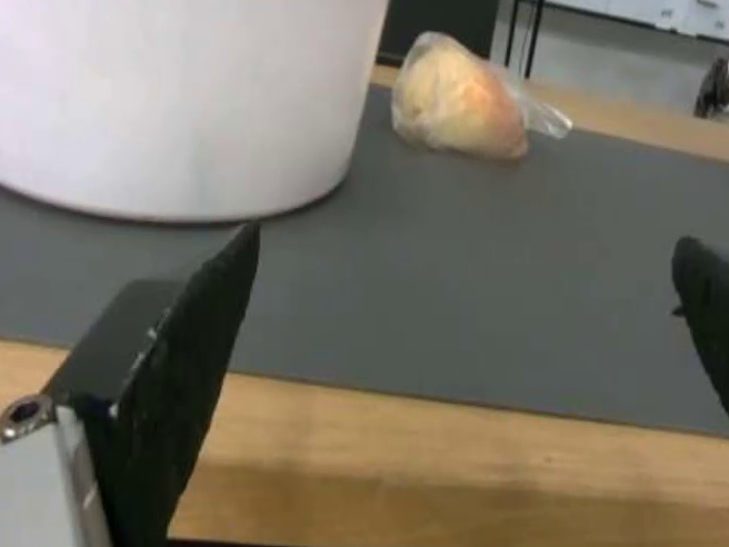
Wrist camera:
<question>Need depth of the white round bowl at pixel 146,53 from the camera.
(A) 3.7 inches
(B) 7.6 inches</question>
<answer>B</answer>
<question>Report the depth value at the point at 261,195.
(A) 9.5 inches
(B) 4.4 inches</question>
<answer>A</answer>
<question>how far is the white round bowl at pixel 146,53 from the point at 692,202 in real life
(A) 14.9 inches
(B) 7.6 inches</question>
<answer>A</answer>
<question>Any idea how far the point at 526,126 is from the point at 151,511?
(A) 14.5 inches
(B) 21.5 inches</question>
<answer>A</answer>
<question>From where this photo was taken, how far away is the point at 526,126?
(A) 15.9 inches
(B) 28.8 inches</question>
<answer>A</answer>
<question>If I'm looking through this camera, how far away is the point at 102,480?
(A) 3.2 inches
(B) 5.4 inches</question>
<answer>A</answer>
